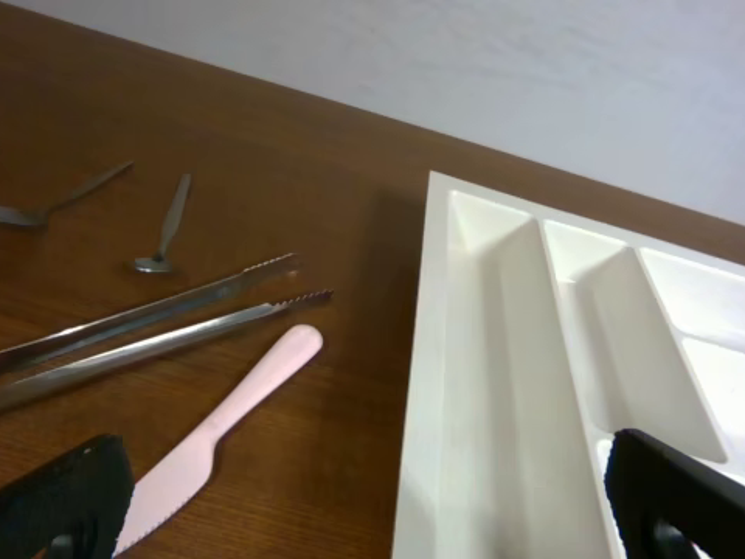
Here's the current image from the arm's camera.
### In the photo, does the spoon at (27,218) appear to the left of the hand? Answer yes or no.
yes

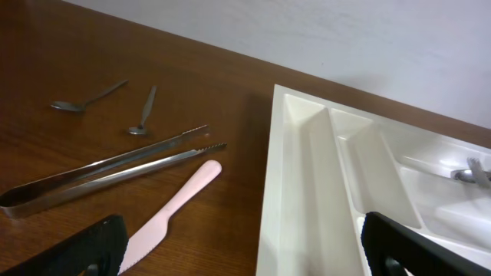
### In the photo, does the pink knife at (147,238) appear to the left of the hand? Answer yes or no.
yes

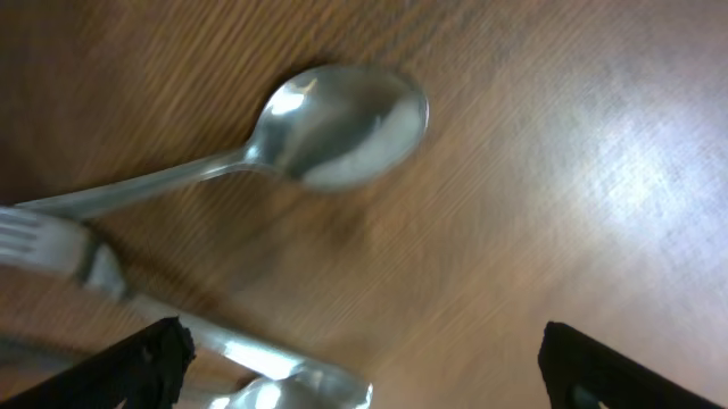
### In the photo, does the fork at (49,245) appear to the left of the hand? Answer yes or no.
yes

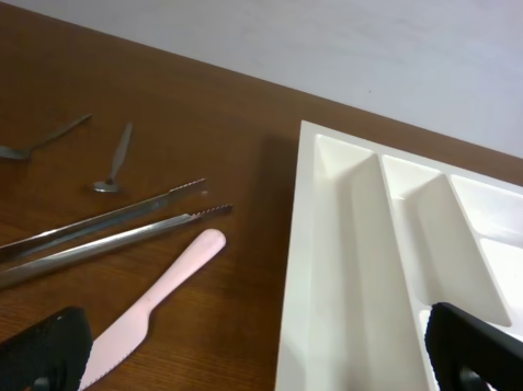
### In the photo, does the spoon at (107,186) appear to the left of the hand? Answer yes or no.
yes

